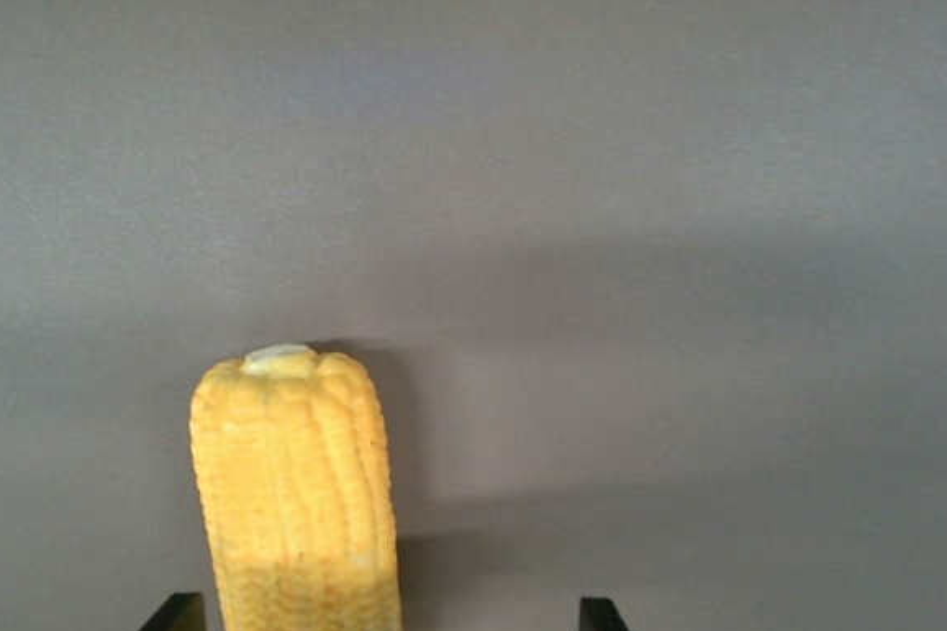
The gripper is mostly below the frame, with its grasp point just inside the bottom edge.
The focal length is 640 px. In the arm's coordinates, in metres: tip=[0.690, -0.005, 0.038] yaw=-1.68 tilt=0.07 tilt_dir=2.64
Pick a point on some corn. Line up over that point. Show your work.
Corn: at (305, 544)
Spot straight below the gripper: (400, 598)
Offset right in the image ≈ -0.022 m
Offset up in the image ≈ 0.022 m
Image right, in the arm's axes = (cos(yaw), sin(yaw)) = (cos(-1.68), sin(-1.68)) = (-0.109, -0.994)
Image up, in the arm's axes = (-sin(yaw), cos(yaw)) = (0.994, -0.109)
Move = offset right × image right + offset up × image up = -0.022 × (-0.109, -0.994) + 0.022 × (0.994, -0.109) = (0.024, 0.019) m
Goal = tip + move = (0.690, -0.005) + (0.024, 0.019) = (0.714, 0.014) m
Length of the move = √(0.024² + 0.019²) = 0.031 m
Lined up before moving (within 0.02 m)? 0.031 ≥ 0.02, so no
